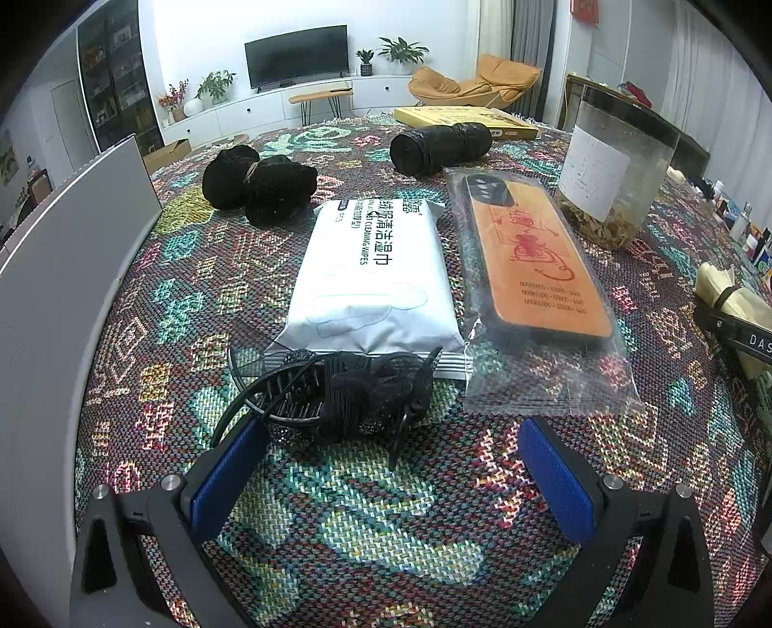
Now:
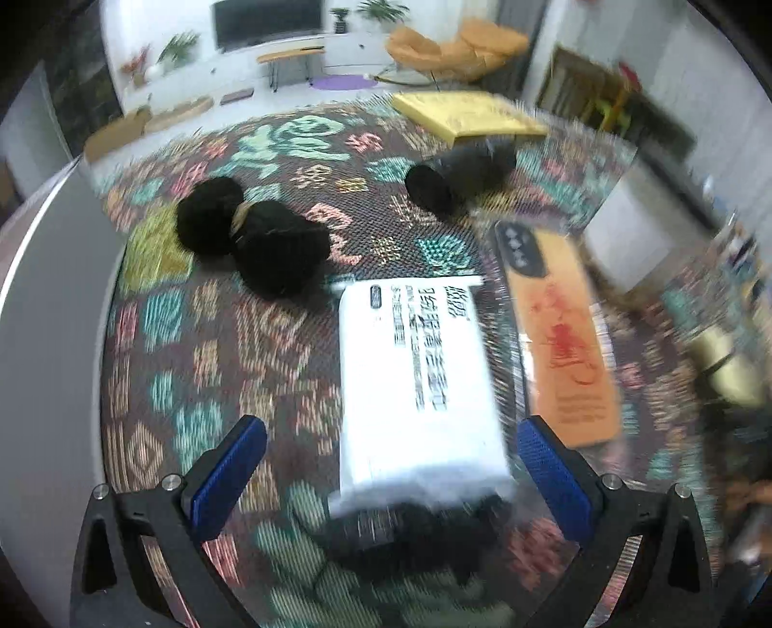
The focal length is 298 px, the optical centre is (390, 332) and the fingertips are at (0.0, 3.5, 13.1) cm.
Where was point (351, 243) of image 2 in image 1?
[339, 194]
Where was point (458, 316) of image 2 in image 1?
[411, 212]
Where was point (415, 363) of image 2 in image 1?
[366, 238]
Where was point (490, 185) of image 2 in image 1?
[470, 158]
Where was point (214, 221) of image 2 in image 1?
[232, 173]
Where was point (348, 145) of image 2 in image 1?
[352, 143]
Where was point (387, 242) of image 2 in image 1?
[369, 193]
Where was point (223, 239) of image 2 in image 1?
[238, 190]
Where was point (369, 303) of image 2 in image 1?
[336, 208]
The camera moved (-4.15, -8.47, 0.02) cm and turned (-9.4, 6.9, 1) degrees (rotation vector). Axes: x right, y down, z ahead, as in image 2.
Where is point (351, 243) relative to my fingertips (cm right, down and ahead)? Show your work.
Match in image 1: (339, 194)
Lens distortion: too large to triangulate
Depth ≈ 19.3 cm
Right of the camera ≈ -2.6 cm
Down from the camera ≈ -6.0 cm
Offset = (right, down, depth) - fingertips = (-2.6, -6.0, 19.3) - (0.0, 3.5, 13.1) = (-2.6, -9.5, 6.2) cm
Between the fingers? no
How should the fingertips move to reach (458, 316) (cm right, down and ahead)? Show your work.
Match in image 1: (411, 212)
Lens distortion: small
Corrected for the turn = (411, 212) rotated by (9.4, -6.9, -1) degrees = (373, 151)
Parallax in y = 151 - 316 = -165 px
Pixels from centre = 151 - 332 = -181 px
Depth = (focal length * move down - pixels from centre * move ahead) / parallax = (298 * (-8.47) - (-181) * 0.02) / (-165) = (-2524.06 - (-3.62)) / (-165) = -2520.44 / (-165) = 15.3 cm
Right of the camera = (x - centre x) * depth / focal length = (458 - 390) * 15.3 / 298 = 3.5 cm
Down from the camera = (y - centre y) * depth / focal length = (316 - 332) * 15.3 / 298 = -0.8 cm
Offset = (right, down, depth) - fingertips = (3.5, -0.8, 15.3) - (0.0, 3.5, 13.1) = (3.5, -4.3, 2.2) cm
Between the fingers? no
